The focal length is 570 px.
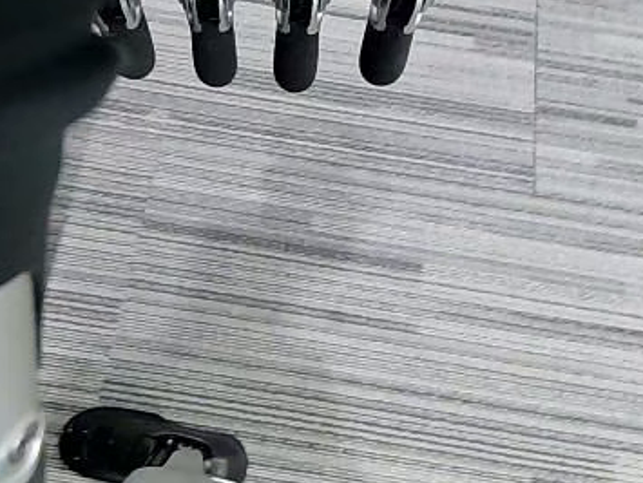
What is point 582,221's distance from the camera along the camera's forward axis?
697mm

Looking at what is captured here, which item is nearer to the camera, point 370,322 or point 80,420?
point 80,420

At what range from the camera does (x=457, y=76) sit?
28.24 inches

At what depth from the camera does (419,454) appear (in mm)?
613

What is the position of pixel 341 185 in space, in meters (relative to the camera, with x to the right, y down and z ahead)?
(0.021, -0.066, 0.666)

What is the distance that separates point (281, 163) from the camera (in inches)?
26.10

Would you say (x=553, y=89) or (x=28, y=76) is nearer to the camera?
(x=28, y=76)

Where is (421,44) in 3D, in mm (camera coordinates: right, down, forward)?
(124, -250, 721)

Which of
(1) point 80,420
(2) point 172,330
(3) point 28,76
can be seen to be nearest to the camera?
(3) point 28,76

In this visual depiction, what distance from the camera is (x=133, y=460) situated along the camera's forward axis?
0.53 metres

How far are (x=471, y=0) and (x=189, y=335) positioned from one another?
0.55 m

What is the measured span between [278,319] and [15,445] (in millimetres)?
557

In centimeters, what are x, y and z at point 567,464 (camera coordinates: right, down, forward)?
(24.6, 22.4, 63.4)

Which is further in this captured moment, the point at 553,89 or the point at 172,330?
the point at 553,89

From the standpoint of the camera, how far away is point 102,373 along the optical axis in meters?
0.59

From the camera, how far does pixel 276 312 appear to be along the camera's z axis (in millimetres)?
624

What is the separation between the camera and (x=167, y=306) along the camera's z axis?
24.10 inches

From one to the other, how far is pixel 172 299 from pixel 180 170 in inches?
5.86

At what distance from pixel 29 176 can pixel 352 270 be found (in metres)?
0.59

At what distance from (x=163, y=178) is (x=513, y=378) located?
44.0cm

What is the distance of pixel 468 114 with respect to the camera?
0.71 m

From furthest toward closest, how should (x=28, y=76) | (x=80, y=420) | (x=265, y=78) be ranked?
(x=265, y=78) > (x=80, y=420) > (x=28, y=76)

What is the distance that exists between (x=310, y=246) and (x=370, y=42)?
489 mm
